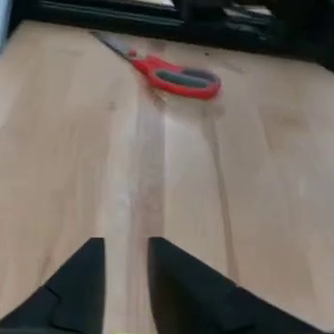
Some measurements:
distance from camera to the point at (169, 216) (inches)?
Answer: 10.8 inches
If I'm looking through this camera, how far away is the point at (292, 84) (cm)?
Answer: 47.4 centimeters
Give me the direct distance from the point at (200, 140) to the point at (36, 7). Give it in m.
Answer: 0.289 meters
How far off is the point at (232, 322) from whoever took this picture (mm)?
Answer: 63 millimeters
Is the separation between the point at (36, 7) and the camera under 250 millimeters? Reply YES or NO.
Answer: NO
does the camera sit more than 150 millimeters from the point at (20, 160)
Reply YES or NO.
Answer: YES
